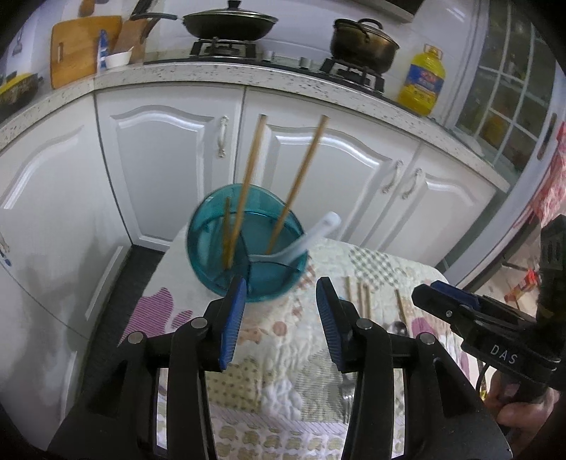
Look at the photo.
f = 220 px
Compare the depth of pixel [217, 98] and the speckled counter near [247, 74]. Which is farther?
Answer: pixel [217, 98]
How far is the white spoon near [311, 237] from where the picture was taken? Use centimetres. No need to be exact.
Answer: about 20 cm
How far away does the dark spoon near [399, 327] sit from the point where this was shot? Use centimetres. No need to be exact.
Answer: about 27 cm
What's the depth to the teal-rimmed utensil holder near [244, 253]? Use centimetres. No need to be exact.
Answer: about 23 cm
